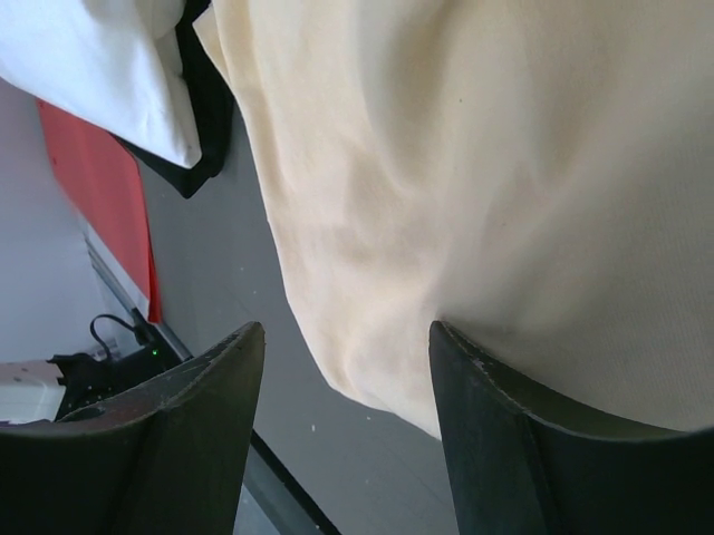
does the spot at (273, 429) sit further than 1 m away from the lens no
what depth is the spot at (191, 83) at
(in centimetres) ~24.9 cm
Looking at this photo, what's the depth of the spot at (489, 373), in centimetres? ~9.8 cm
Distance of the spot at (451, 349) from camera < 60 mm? no
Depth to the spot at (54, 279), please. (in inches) ~30.8 in
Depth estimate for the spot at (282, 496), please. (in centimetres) ~48.6 cm
